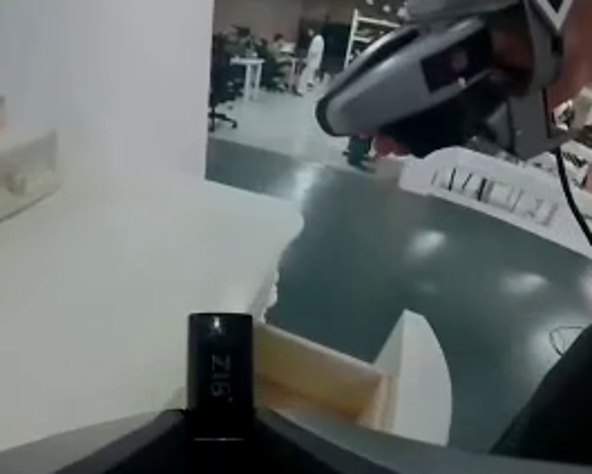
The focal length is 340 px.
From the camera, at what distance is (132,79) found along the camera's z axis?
24.57 inches

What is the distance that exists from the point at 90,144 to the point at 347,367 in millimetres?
586

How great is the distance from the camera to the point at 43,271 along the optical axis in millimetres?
266

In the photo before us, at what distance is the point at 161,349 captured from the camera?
23.4 cm

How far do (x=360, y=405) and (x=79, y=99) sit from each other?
64.4cm

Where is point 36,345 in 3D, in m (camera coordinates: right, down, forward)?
(-0.196, 0.085, 0.205)

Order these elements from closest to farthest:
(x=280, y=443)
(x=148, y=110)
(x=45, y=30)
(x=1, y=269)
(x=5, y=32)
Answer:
1. (x=280, y=443)
2. (x=1, y=269)
3. (x=5, y=32)
4. (x=45, y=30)
5. (x=148, y=110)

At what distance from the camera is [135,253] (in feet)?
1.044

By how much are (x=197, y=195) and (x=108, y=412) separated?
1.044 ft

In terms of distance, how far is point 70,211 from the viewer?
1.154ft

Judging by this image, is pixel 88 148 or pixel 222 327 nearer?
pixel 222 327

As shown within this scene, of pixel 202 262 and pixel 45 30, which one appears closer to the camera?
pixel 202 262

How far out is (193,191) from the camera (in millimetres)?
459

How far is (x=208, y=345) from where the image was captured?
0.338 ft

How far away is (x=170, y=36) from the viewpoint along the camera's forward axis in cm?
71.5

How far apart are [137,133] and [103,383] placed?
0.636 metres

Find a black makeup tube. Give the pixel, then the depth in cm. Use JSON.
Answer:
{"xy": [220, 423], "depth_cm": 9.7}

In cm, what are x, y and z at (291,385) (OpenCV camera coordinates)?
(-0.1, 16.0, 34.8)
